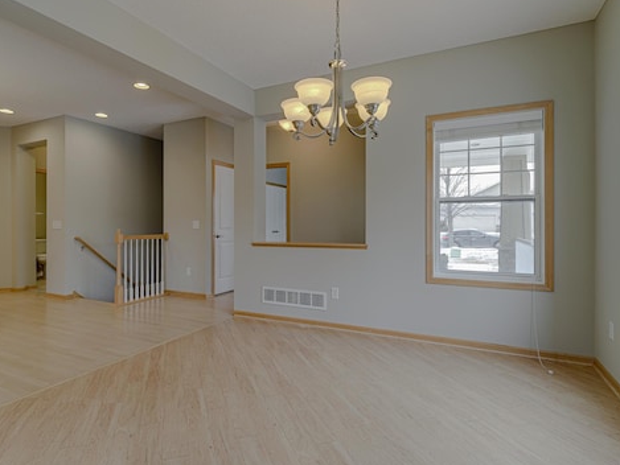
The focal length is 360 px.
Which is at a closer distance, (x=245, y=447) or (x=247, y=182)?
(x=245, y=447)

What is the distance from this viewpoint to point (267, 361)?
3.04 metres

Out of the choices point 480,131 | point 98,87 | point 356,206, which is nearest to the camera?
point 480,131

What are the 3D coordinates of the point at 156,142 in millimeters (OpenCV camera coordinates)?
(-3086, -1818, 6990)

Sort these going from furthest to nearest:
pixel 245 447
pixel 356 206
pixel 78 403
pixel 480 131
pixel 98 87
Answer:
pixel 356 206 → pixel 98 87 → pixel 480 131 → pixel 78 403 → pixel 245 447

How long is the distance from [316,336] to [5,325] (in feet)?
11.5

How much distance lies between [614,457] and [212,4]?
12.0ft

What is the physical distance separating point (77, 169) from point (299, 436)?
214 inches

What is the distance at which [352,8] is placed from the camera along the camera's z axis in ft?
8.96

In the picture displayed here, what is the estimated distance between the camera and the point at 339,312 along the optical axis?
395cm

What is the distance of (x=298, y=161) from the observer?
19.7 ft

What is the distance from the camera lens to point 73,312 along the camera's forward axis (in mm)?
4502

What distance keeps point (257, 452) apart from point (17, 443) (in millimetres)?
1268

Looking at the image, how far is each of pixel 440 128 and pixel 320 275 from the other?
1939mm

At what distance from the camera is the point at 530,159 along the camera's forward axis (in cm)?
330

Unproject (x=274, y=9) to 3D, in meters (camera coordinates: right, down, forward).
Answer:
(-0.28, -1.70, 2.70)

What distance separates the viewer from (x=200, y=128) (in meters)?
5.50

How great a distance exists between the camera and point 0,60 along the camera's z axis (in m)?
3.30

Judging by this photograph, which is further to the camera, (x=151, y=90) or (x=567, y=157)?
(x=151, y=90)

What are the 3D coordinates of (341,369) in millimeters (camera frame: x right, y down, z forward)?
(241, 1083, 2912)

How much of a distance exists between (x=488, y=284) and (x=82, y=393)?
335 cm

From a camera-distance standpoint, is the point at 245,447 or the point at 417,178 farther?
the point at 417,178

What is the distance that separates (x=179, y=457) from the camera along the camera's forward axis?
5.81 ft
